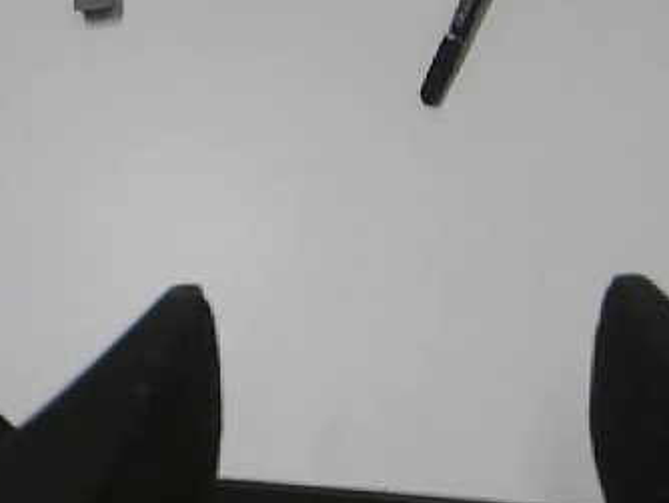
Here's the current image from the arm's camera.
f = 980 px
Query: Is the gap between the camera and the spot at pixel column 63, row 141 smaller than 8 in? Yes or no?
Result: No.
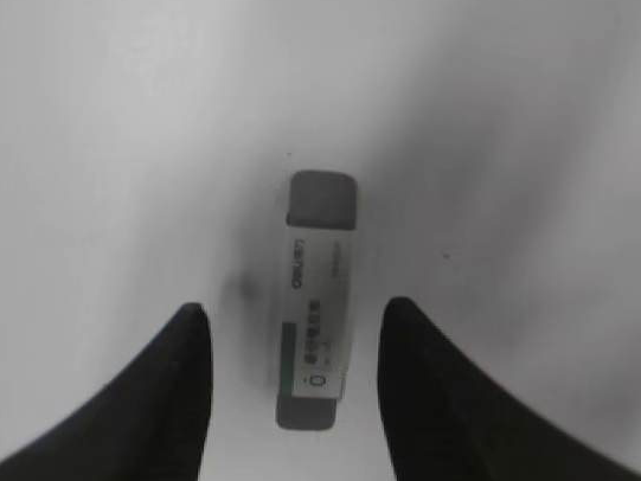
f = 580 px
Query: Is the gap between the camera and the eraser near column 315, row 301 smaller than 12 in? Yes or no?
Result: Yes.
